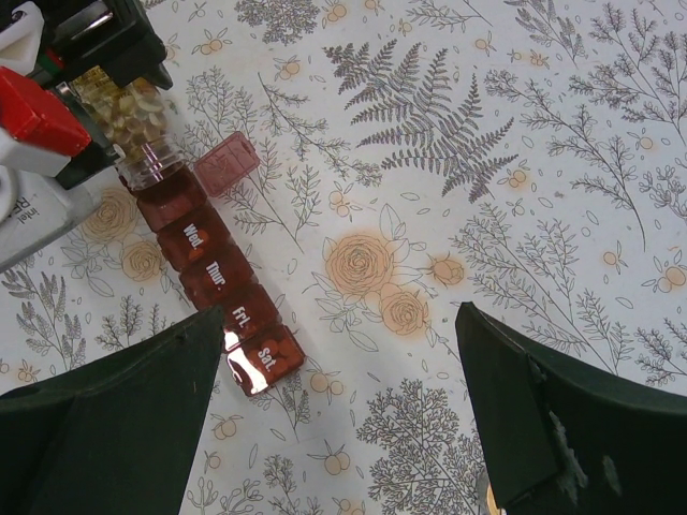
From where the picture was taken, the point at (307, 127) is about 29.3 cm away.
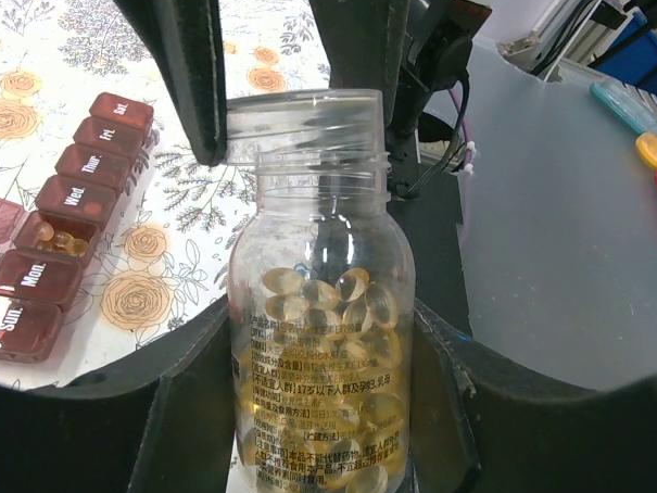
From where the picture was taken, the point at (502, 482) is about 6.4 cm away.
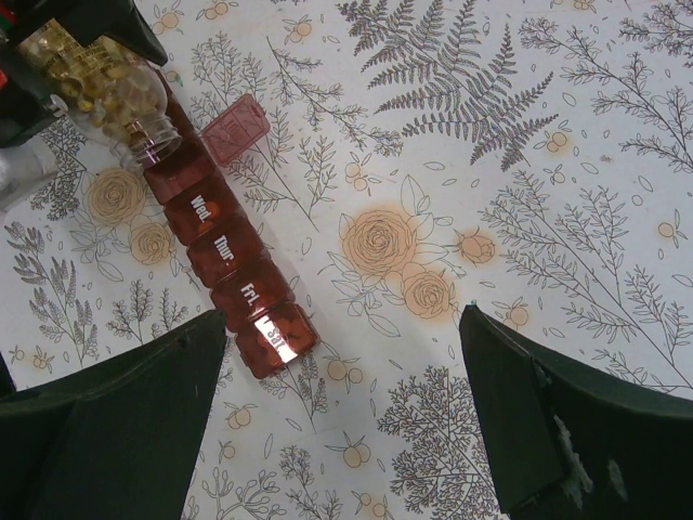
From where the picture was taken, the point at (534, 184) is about 24.9 cm away.
